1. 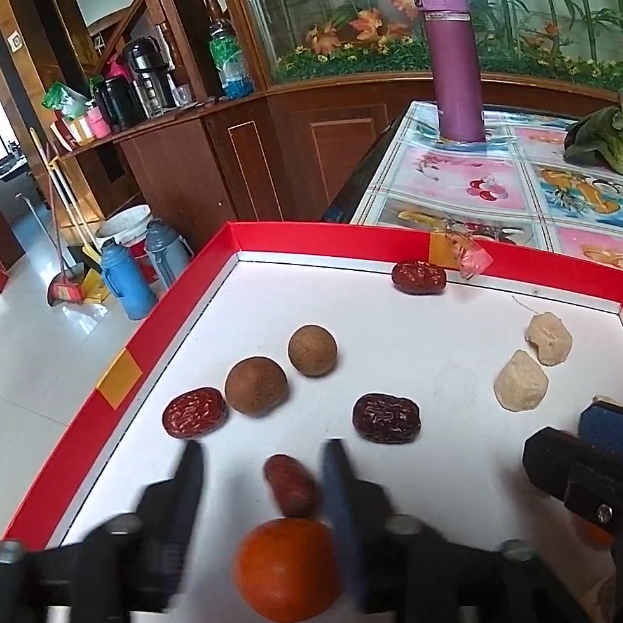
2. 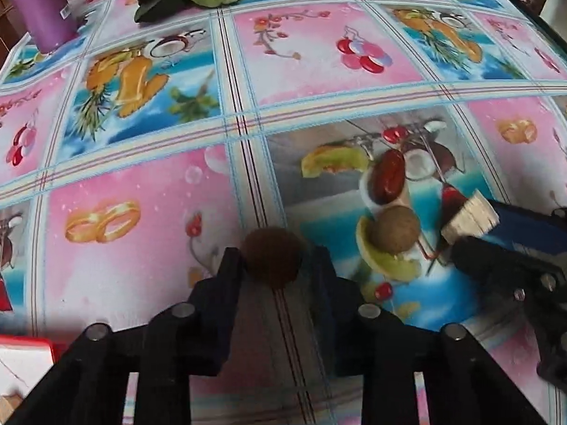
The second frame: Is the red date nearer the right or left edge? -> right
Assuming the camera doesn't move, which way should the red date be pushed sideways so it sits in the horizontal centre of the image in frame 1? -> right
